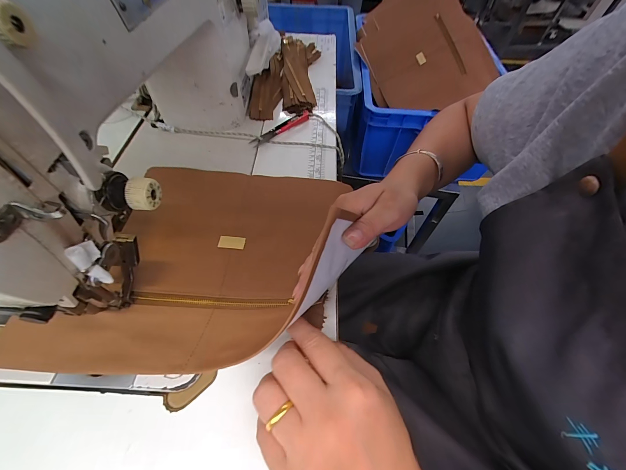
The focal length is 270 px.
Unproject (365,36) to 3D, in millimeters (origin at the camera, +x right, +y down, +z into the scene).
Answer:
(127, -484, 654)

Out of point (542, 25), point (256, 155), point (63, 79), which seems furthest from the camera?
point (542, 25)

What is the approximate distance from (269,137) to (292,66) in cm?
17.8

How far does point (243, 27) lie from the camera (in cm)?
39.1

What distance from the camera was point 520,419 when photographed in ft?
0.74

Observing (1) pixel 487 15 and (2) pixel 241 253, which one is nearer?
(2) pixel 241 253

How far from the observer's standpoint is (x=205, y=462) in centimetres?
52.3

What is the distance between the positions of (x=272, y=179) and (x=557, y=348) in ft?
1.02

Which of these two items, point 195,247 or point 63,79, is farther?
point 195,247

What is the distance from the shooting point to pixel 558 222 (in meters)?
0.20

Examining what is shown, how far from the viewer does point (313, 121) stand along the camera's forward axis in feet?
1.36

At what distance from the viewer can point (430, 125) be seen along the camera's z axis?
362 mm

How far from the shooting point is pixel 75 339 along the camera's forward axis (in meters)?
0.23

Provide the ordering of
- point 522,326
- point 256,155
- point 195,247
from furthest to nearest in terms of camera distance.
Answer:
point 256,155 → point 195,247 → point 522,326

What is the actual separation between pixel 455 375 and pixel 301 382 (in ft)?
0.83

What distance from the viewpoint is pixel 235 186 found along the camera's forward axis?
0.33 metres

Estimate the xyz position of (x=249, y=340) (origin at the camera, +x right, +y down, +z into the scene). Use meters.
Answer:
(-0.051, 0.083, 0.213)

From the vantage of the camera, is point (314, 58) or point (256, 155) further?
point (314, 58)

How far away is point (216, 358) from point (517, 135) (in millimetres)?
352

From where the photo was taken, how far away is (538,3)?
75.02 inches

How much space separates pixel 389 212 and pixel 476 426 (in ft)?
0.85

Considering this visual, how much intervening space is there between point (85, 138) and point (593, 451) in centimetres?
34.7

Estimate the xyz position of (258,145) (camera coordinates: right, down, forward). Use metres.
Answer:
(-0.077, -0.125, 0.379)
